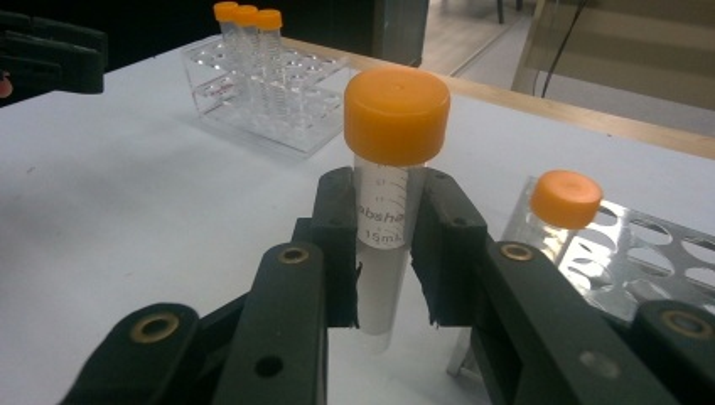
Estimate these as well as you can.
Estimate the distance from the camera to the surface at (548, 26). about 133.0 cm
Give me the range from the camera to the surface at (329, 294). about 7.8 cm
Estimate, in the real 3D scene, the distance from the surface at (548, 26) to the surface at (193, 287). about 152.7 cm
Give me the difference in range between the surface at (193, 287) and the surface at (532, 277), the first being farther. about 17.7 cm
Who's farther from the camera here, the surface at (145, 152) or the surface at (521, 282)? the surface at (145, 152)
Depth estimate for the surface at (348, 247), please. about 7.6 cm
Let me check the distance from the surface at (348, 247) to the surface at (532, 277). about 3.5 cm
